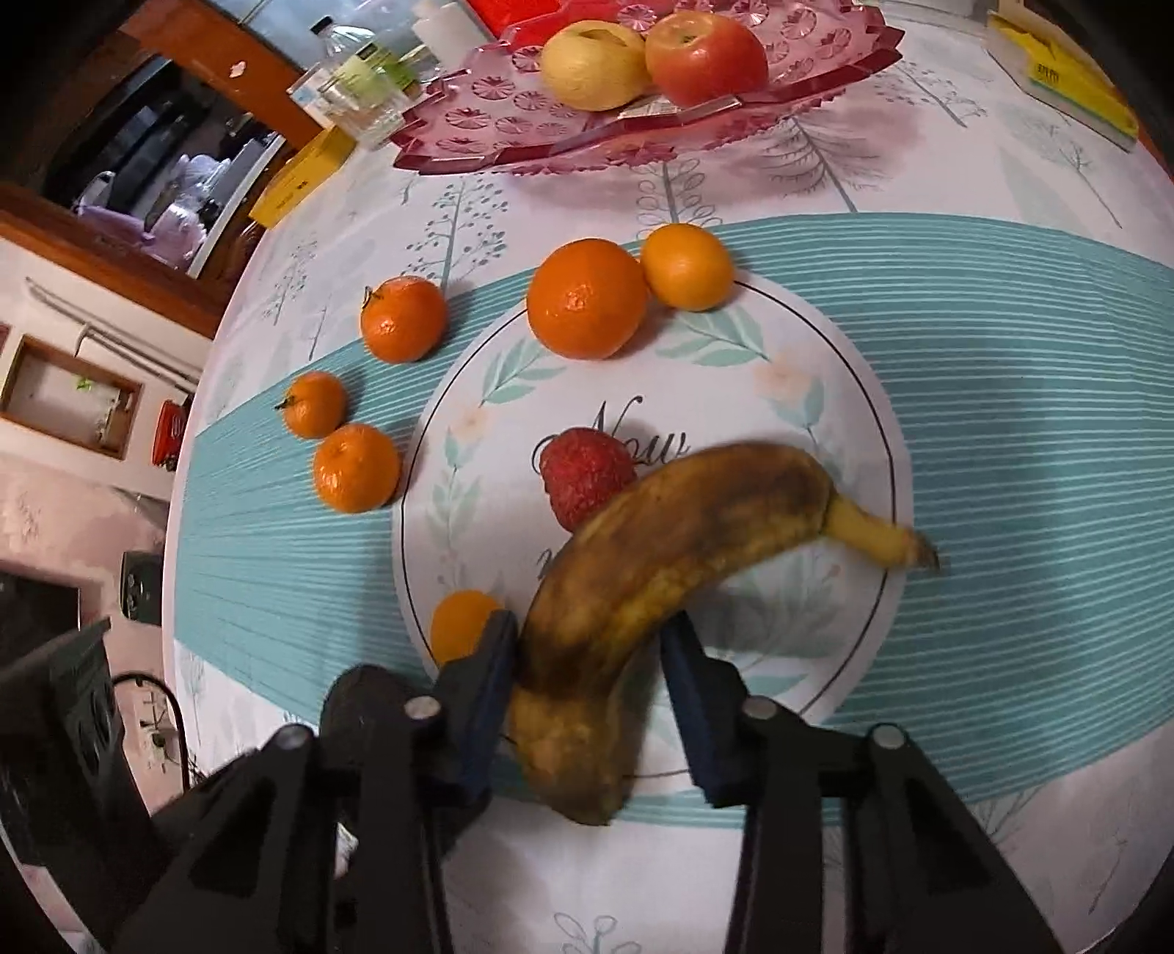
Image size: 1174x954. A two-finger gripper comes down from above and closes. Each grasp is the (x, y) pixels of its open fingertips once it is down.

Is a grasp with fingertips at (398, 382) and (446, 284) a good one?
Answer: Yes

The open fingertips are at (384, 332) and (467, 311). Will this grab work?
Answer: Yes

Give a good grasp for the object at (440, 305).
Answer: [[380, 385], [460, 278]]

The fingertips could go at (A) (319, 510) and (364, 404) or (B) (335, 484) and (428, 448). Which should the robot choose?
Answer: B

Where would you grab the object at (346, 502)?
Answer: [[357, 541], [398, 412]]

